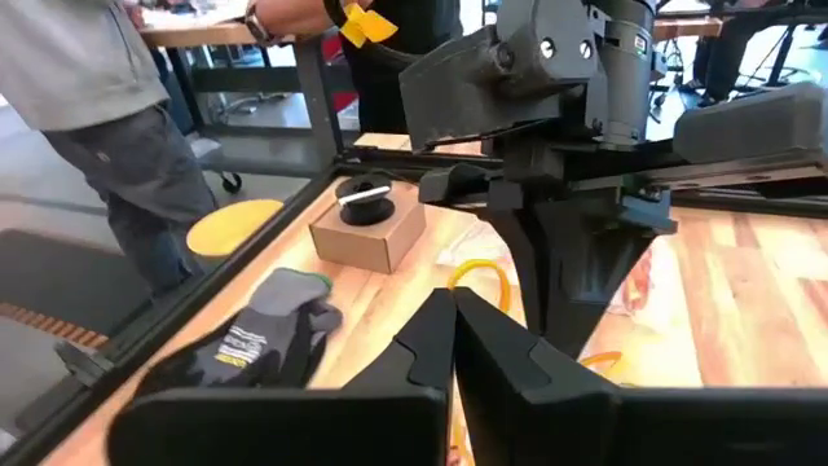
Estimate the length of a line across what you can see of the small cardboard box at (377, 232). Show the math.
Actual span ≈ 14.3 cm
Edges: (317, 254), (425, 216)
Span in pixels = √((425 - 317)² + (254 - 216)²) = 114 px
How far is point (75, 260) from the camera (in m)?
2.096
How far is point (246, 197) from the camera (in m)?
2.445
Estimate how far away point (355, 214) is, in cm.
49.0
